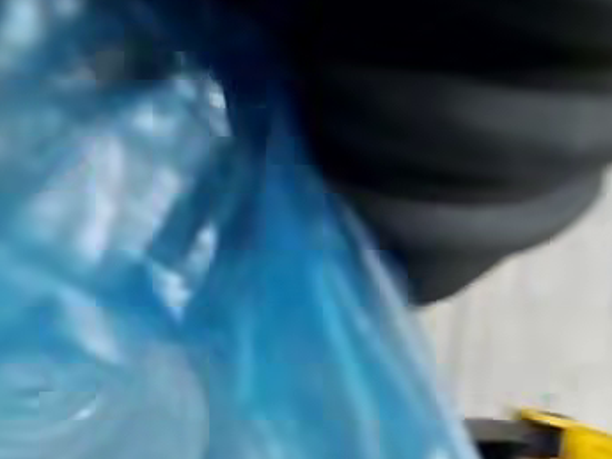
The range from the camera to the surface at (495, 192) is 7.5 centimeters.
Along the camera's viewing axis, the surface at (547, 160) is 7.1 centimeters out.
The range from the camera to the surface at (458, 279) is 8.6 centimeters.
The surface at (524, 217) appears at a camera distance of 7.8 centimeters.
